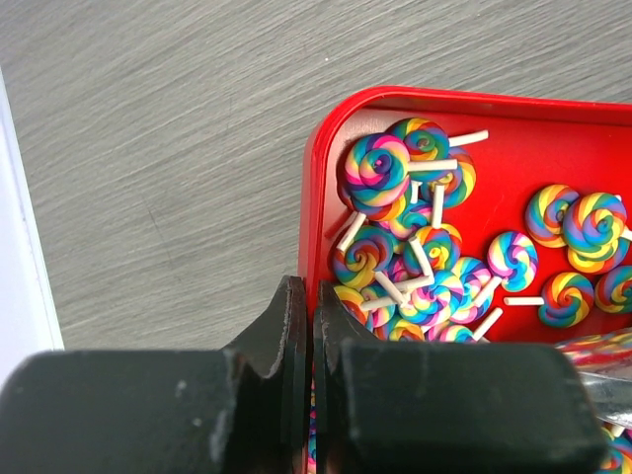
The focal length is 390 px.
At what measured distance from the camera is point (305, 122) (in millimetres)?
258

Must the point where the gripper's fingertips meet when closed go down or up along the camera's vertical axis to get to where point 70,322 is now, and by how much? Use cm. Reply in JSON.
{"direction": "down", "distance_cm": 5.0}

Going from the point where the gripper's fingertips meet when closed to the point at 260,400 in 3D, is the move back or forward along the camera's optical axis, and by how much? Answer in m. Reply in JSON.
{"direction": "back", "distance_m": 0.103}

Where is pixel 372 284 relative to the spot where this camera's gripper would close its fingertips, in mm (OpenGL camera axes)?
(26, 0, -8)

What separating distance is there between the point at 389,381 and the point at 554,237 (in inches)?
6.58

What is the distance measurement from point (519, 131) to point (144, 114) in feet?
0.855

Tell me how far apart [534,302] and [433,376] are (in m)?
0.162

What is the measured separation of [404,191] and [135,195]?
228 mm

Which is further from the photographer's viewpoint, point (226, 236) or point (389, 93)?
point (226, 236)

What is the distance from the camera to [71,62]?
31.8cm

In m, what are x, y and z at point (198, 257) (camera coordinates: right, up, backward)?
(-0.085, -0.013, -0.281)

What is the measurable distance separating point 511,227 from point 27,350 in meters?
0.387

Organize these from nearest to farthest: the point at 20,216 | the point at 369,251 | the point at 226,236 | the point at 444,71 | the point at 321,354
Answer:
the point at 321,354
the point at 369,251
the point at 444,71
the point at 226,236
the point at 20,216

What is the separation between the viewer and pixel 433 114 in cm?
15.5

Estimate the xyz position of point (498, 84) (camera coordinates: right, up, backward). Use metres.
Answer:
(0.106, 0.090, -0.225)

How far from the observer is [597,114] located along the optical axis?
0.485ft

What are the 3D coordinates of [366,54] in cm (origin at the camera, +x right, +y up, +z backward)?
(3.2, 11.8, -24.7)

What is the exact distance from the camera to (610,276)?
6.60 inches

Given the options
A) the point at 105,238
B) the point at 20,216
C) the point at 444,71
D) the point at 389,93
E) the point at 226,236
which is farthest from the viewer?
the point at 20,216

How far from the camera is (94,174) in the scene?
1.016 ft

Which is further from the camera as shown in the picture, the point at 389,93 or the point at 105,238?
the point at 105,238

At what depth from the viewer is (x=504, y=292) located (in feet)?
0.559

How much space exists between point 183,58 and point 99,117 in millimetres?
87

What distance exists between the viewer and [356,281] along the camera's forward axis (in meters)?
0.156

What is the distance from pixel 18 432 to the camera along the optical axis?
0.097 ft

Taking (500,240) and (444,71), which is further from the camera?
(444,71)

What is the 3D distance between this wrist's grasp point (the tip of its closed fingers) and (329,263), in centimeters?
1.6
